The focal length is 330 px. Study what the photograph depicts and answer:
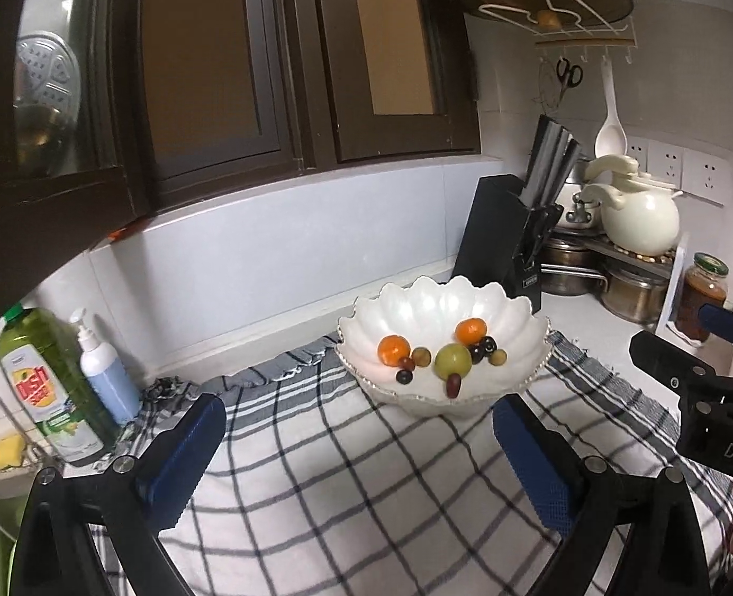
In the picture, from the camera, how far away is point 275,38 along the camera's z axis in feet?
1.449

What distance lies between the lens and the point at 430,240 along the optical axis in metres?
0.600

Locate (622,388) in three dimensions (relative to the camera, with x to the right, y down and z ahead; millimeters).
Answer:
(348, 120, 327)

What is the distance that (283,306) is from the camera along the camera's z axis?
0.500m

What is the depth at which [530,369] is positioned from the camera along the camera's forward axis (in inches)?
13.86

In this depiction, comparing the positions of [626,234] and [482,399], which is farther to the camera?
[626,234]

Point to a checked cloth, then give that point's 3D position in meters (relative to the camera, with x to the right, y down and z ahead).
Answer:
[341, 478], at (-0.025, 0.186, 0.298)

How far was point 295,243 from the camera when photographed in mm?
472

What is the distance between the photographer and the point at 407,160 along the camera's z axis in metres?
0.576

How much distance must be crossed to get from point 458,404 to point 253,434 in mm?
245

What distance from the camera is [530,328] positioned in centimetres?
41.2

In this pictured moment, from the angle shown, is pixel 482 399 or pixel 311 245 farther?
pixel 311 245

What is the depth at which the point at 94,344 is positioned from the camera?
31.2 cm

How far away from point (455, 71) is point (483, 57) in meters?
0.081

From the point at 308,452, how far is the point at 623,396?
41.0 cm

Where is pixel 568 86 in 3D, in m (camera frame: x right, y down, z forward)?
(0.404, -0.422, 0.450)

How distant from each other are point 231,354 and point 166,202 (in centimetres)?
27.4

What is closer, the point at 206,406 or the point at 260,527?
the point at 206,406
